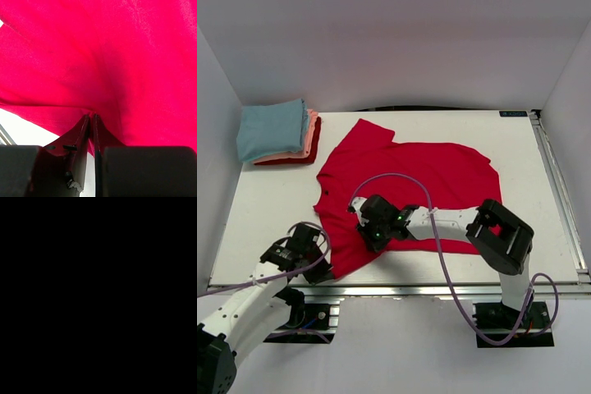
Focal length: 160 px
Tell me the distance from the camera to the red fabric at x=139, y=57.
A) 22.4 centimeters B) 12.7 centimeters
B) 12.7 centimeters

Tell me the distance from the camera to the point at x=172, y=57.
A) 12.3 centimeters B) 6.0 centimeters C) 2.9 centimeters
A) 12.3 centimeters

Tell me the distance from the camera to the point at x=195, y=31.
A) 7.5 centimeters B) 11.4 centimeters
B) 11.4 centimeters

